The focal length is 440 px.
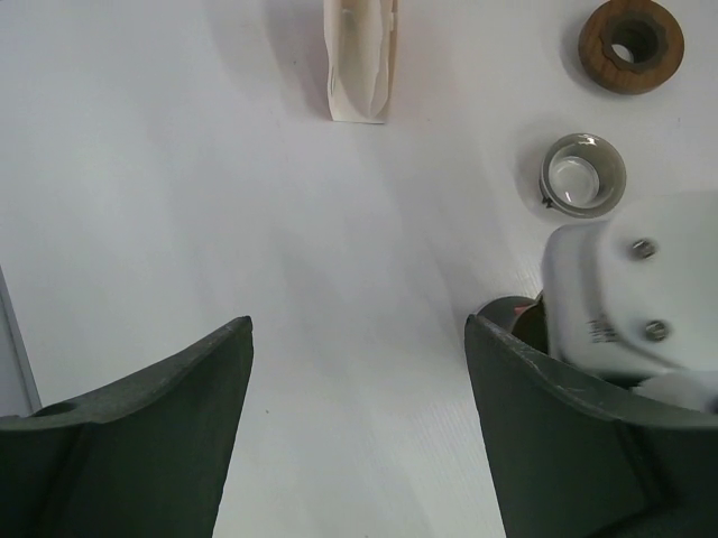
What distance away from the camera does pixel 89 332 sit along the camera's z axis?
41.1 cm

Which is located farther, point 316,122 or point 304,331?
point 316,122

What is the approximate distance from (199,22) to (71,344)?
348 mm

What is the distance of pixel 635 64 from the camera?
0.424 metres

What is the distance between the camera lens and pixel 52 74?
1.457ft

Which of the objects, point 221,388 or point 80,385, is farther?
point 80,385

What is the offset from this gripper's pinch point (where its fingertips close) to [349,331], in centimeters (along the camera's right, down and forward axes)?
(-1.1, 3.8, 26.5)

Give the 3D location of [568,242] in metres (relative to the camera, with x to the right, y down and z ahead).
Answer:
(0.054, -0.008, 0.116)

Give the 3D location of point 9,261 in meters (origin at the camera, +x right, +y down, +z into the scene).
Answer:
(-0.341, -0.010, 0.419)

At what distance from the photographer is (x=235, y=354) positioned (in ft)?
0.424

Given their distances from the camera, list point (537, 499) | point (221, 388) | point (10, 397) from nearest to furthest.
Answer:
point (537, 499)
point (221, 388)
point (10, 397)

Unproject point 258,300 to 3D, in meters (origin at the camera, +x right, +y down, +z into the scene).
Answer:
(-0.099, 0.027, 0.417)

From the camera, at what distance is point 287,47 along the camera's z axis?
0.451m

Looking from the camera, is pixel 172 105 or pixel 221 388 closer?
pixel 221 388

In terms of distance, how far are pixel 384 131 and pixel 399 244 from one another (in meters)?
0.117

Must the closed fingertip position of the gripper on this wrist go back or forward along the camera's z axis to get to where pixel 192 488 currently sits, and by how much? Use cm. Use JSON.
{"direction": "back", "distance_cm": 5.2}

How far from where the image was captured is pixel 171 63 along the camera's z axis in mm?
448

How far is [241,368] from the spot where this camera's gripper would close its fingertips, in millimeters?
40

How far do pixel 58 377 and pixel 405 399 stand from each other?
32.4 cm

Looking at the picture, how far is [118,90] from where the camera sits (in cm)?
44.3

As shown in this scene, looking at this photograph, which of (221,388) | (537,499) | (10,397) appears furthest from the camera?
(10,397)

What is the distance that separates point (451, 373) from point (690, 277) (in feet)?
1.063

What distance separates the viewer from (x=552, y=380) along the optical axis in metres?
0.088

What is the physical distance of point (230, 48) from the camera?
450mm

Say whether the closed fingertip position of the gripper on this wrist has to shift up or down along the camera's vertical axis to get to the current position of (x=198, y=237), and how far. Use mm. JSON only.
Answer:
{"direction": "up", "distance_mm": 52}

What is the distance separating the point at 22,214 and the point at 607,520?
0.524 m

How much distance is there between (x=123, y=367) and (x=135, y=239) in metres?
0.122
